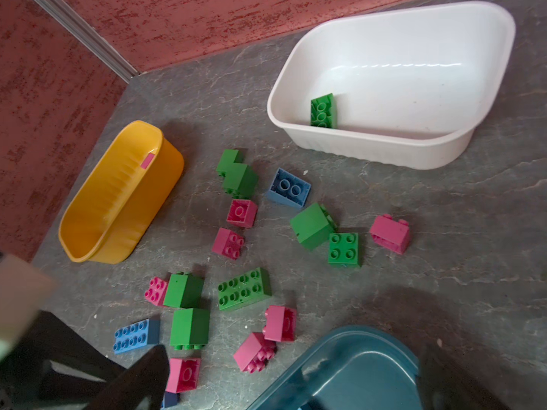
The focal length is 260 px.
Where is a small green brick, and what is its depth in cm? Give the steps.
Location: (246, 289)
Edges: (219, 300), (269, 280)
Size in the image = √((269 − 219)² + (300 − 280)²) = 54 px
Real size ≈ 6.8 cm
Depth = focal length × real size / size in the image = 260 × 6.8 / 54 = 32.7 cm
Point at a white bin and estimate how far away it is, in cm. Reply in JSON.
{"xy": [411, 68], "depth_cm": 33.2}
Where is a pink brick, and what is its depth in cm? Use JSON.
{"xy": [256, 350], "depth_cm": 25.9}
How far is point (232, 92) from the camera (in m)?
0.50
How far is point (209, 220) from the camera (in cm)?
40.2
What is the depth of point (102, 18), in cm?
63.8
